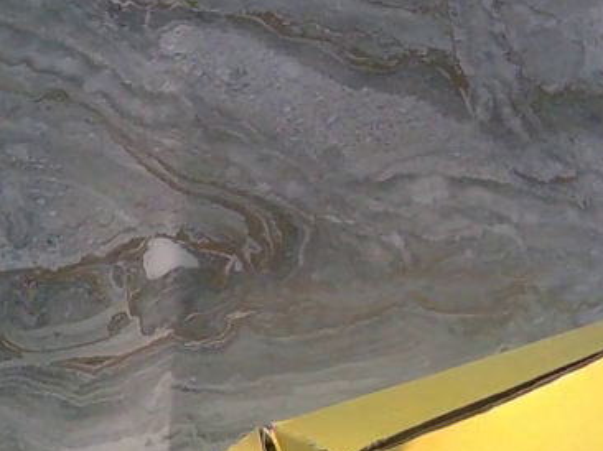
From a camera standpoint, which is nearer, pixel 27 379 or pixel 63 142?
pixel 27 379

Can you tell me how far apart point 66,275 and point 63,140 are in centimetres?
6.4

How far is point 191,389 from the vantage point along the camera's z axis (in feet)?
0.779

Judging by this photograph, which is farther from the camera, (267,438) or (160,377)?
(160,377)

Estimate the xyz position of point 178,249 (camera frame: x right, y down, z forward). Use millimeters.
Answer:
(-50, 10, 266)

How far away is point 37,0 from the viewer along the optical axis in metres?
0.315

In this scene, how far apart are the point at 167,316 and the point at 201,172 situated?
0.071 meters

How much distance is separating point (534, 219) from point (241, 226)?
15.2cm

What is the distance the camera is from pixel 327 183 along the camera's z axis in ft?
1.000

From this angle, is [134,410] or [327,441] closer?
[327,441]

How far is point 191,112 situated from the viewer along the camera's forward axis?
0.305 m

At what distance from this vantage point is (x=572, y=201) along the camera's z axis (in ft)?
1.124

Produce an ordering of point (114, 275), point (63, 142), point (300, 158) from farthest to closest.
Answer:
point (300, 158) > point (63, 142) > point (114, 275)

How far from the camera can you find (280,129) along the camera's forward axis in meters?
0.314

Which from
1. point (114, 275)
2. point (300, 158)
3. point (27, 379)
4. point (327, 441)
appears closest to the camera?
point (327, 441)

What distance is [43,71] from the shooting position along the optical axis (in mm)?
295

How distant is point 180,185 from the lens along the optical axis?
0.283 metres

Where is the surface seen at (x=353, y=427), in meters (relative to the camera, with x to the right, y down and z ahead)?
(0.008, 0.031, 0.096)

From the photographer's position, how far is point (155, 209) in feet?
0.895

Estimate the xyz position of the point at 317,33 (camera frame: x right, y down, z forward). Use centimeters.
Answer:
(0.8, -10.2, 35.5)

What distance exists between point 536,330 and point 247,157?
0.154 m

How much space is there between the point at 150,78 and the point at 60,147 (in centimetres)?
5.7
